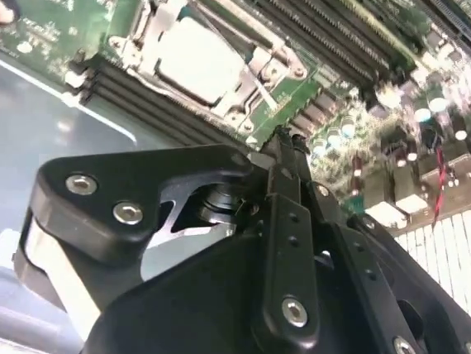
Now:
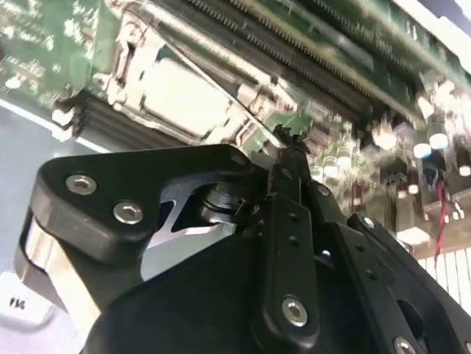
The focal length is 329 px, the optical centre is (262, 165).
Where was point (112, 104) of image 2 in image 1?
[126, 69]
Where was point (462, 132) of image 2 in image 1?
[458, 99]
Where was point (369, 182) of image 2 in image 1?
[369, 155]
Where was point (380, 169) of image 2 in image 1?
[381, 140]
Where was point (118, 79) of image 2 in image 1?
[135, 41]
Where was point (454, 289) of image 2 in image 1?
[452, 249]
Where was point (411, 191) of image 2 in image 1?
[410, 159]
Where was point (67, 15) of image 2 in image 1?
out of view
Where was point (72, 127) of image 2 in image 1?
[82, 93]
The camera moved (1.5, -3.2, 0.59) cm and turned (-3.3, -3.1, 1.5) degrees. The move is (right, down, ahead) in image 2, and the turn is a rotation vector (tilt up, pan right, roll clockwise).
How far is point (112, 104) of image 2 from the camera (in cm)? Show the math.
Same point in image 1: (126, 69)
Lens distortion: small
Corrected for the turn = (126, 69) rotated by (3.3, 3.1, -1.5) degrees = (141, 54)
Parallax in y = 54 − 104 = -50 px
Pixels from centre = 54 − 165 = -111 px
Depth = (focal length × move down − pixels from centre × move ahead) / parallax = (329 × (-3.2) − (-111) × 0.59) / (-50) = (-1052.8 − (-65.49)) / (-50) = -987.31 / (-50) = 19.7 cm
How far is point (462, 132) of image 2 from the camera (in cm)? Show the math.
Same point in image 1: (458, 99)
Lens distortion: small
Corrected for the turn = (458, 99) rotated by (3.3, 3.1, -1.5) degrees = (484, 71)
Parallax in y = 71 − 132 = -61 px
Pixels from centre = 71 − 165 = -94 px
Depth = (focal length × move down − pixels from centre × move ahead) / parallax = (329 × (-3.2) − (-94) × 0.59) / (-61) = (-1052.8 − (-55.46)) / (-61) = -997.34 / (-61) = 16.3 cm
